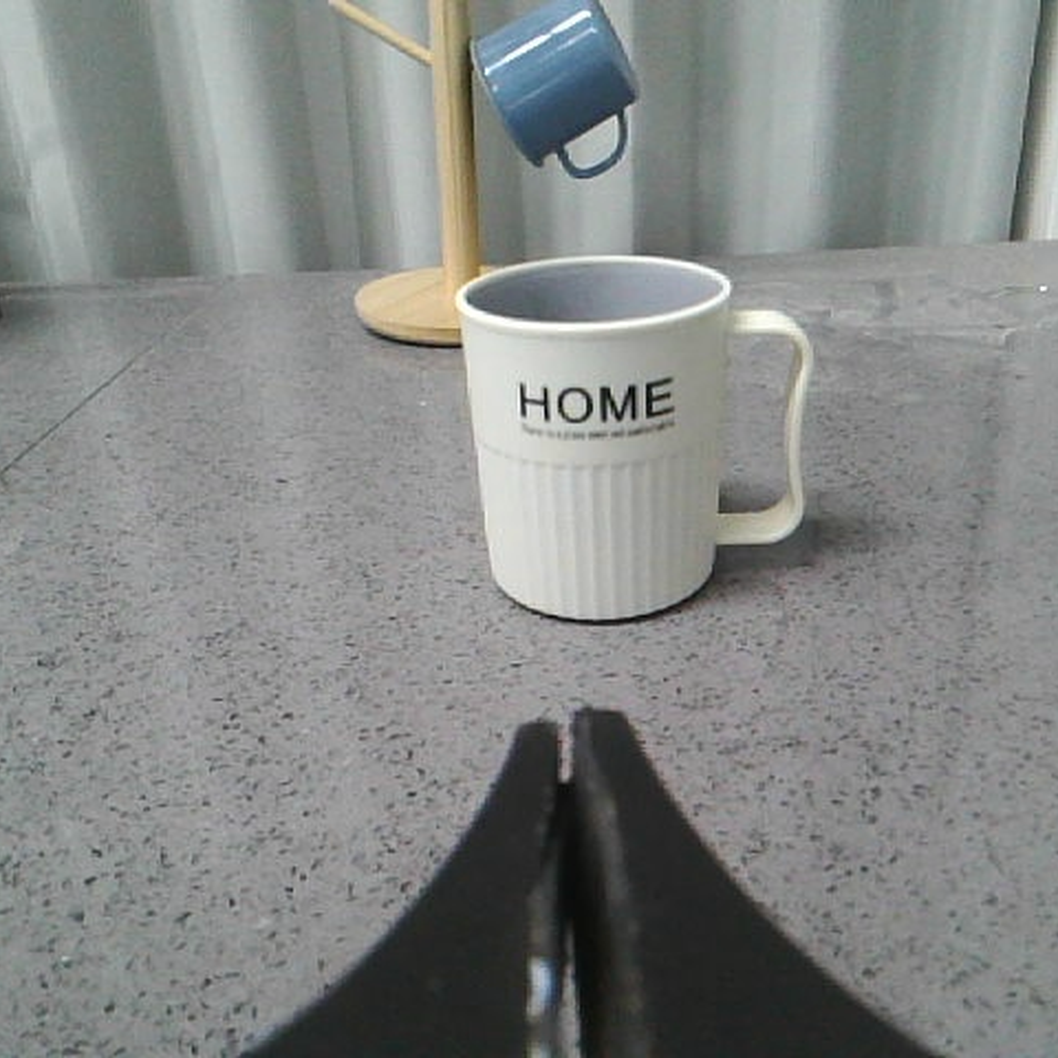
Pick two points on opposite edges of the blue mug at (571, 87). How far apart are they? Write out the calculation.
Actual size ~ 7.1 cm
Edges: (505, 123), (626, 59)
Size in pixels = sqrt((626 - 505)**2 + (123 - 59)**2) = 137 px
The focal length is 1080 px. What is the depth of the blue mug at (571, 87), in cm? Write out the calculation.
Distance from the camera = focal length * actual size / size in pixels = 1080 * 7.1 / 137 = 56.0 cm
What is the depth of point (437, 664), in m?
0.322
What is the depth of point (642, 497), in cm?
31.9
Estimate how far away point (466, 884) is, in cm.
8.1
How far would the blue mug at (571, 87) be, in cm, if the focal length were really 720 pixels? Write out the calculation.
Distance from the camera = focal length * actual size / size in pixels = 720 * 7.1 / 137 = 37.3 cm
